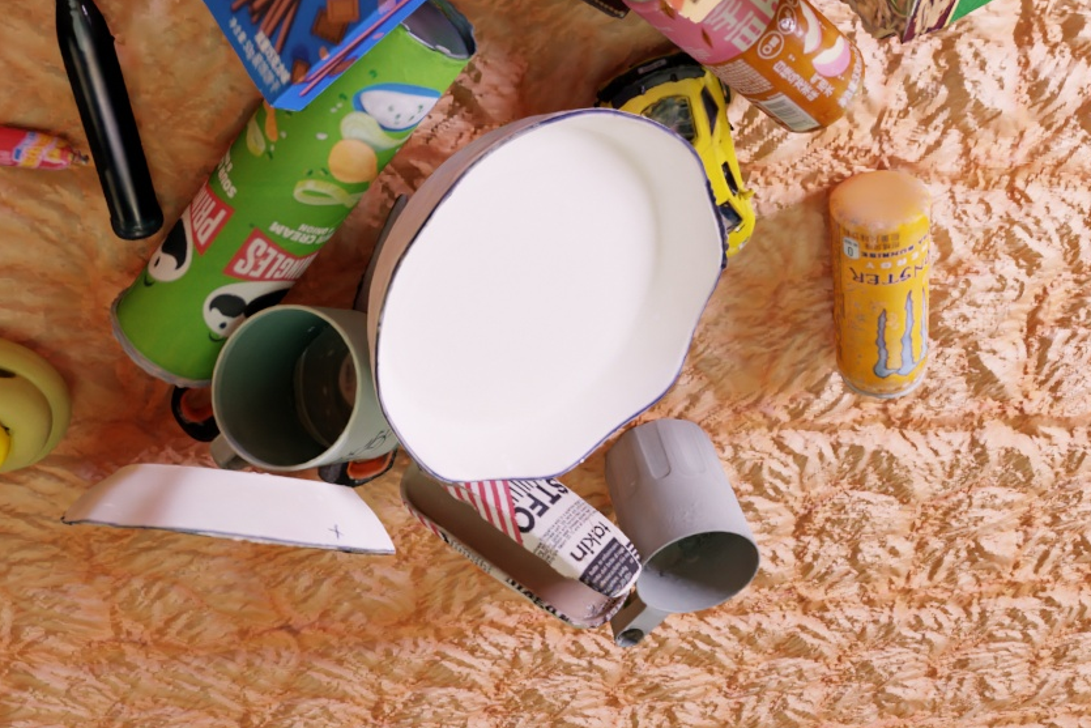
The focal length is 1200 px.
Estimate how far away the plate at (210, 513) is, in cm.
66.5
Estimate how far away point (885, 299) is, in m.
0.712
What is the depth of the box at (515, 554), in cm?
75.9
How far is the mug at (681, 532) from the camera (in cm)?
80.9
